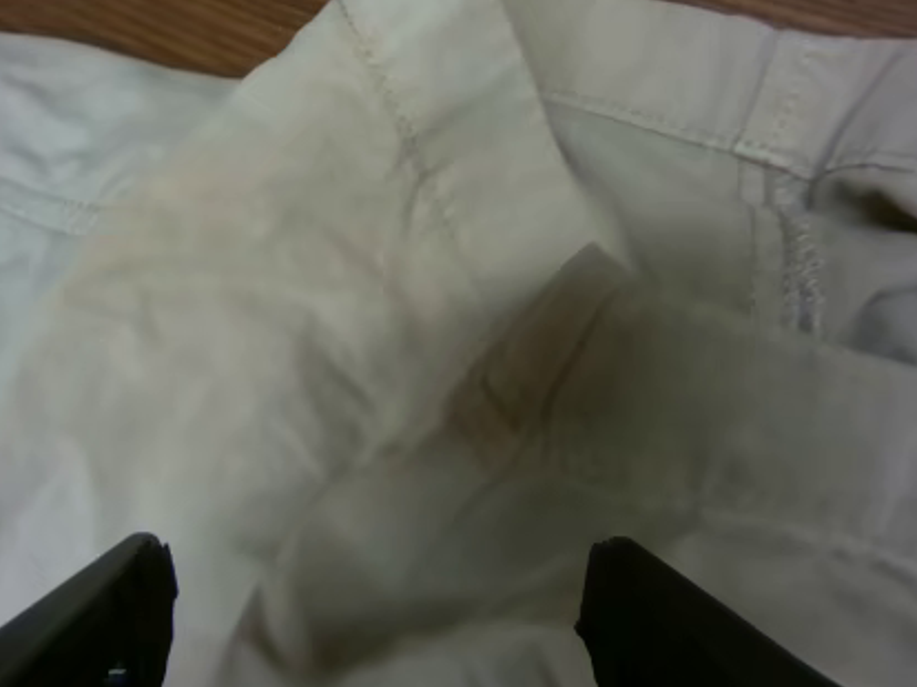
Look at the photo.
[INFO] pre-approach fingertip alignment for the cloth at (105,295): left: 2.6 inches, up: 0.1 inches
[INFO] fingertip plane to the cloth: 3.5 inches
